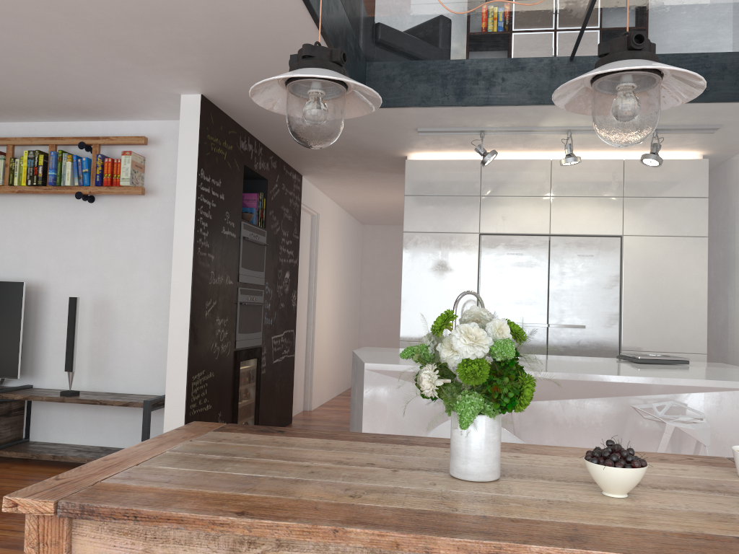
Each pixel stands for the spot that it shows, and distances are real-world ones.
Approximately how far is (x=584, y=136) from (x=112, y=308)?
3725mm

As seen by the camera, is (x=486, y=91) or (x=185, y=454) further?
(x=486, y=91)

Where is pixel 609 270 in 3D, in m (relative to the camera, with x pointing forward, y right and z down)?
(5.12, 1.92, -0.05)

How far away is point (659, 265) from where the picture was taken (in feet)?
16.6

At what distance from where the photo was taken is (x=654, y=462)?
74.9 inches

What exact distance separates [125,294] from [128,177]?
2.81 feet

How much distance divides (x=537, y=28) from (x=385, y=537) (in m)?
3.26

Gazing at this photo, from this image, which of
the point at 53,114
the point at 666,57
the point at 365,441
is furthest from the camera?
the point at 53,114

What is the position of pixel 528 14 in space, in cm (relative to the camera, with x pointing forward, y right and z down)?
(351, 87, -144)

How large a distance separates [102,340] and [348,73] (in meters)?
2.69

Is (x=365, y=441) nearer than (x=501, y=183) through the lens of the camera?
Yes

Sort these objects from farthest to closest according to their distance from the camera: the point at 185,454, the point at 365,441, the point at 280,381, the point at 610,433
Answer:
the point at 280,381, the point at 610,433, the point at 365,441, the point at 185,454

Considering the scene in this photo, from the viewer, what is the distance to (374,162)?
19.2 ft

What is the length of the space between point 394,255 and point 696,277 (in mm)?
5500

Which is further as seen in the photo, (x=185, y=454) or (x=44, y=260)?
(x=44, y=260)

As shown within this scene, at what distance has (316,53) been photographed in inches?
69.1

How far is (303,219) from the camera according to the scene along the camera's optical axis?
699 cm

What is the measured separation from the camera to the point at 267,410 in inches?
221

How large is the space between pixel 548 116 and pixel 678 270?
1742 millimetres

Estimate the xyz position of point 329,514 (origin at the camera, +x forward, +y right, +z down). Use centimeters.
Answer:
(131, -8, 49)

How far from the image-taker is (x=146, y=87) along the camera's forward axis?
13.2ft

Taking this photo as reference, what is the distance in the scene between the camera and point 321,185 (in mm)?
7006

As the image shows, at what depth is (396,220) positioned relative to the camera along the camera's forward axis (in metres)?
9.52
